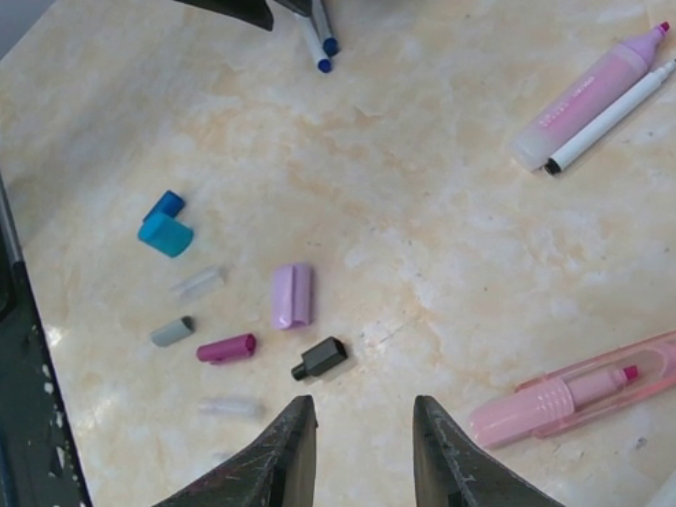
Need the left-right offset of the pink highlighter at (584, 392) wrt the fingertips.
It's 9.7 centimeters right.
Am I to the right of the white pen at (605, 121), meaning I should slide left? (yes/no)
No
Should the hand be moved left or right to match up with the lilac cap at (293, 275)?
Left, that's it.
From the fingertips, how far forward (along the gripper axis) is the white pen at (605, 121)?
The white pen at (605, 121): 20.2 centimeters.
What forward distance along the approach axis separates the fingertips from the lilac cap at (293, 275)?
17.8 centimeters in the pointing direction.
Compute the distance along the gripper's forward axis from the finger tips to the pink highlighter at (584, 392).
7.2 centimeters forward.
